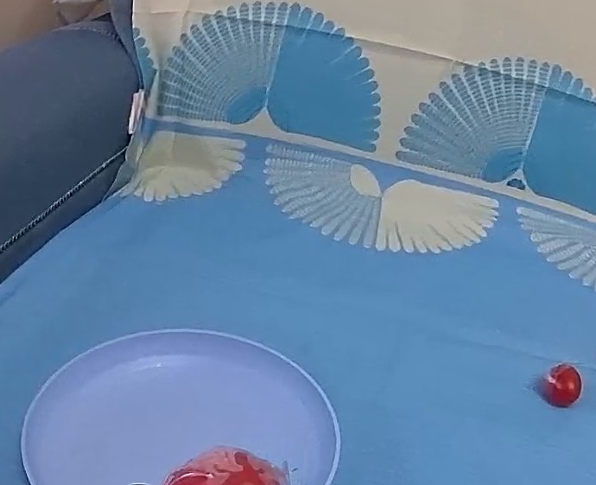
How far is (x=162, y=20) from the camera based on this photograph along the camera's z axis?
0.735 metres

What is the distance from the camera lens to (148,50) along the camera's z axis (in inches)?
29.28

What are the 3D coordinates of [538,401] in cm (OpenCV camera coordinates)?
(18.7, 11.5, 46.0)

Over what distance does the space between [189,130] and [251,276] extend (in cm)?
26.1

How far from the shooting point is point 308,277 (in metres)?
0.585

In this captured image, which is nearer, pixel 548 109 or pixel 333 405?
pixel 333 405

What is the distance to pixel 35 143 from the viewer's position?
56.6 cm

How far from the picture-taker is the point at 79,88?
0.651 metres

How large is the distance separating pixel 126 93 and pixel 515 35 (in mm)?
445

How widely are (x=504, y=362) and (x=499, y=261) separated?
16.0 cm

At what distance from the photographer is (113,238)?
2.009 feet

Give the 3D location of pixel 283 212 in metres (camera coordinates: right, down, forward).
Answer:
(-0.015, -0.032, 0.684)

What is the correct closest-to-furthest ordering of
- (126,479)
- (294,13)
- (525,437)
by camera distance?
(126,479) → (525,437) → (294,13)

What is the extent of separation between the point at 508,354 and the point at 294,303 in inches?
7.30

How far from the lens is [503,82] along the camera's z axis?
685 millimetres

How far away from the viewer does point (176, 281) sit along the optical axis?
561 mm

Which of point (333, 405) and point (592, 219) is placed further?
point (592, 219)

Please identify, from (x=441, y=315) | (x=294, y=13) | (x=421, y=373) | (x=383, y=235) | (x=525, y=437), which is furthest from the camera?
(x=294, y=13)

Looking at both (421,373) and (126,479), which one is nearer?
(126,479)

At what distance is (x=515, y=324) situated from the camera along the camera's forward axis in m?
0.542

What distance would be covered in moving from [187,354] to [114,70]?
406mm

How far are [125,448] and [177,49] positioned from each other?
1.662 feet

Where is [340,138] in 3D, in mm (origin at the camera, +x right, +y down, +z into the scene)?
(50, -121, 745)
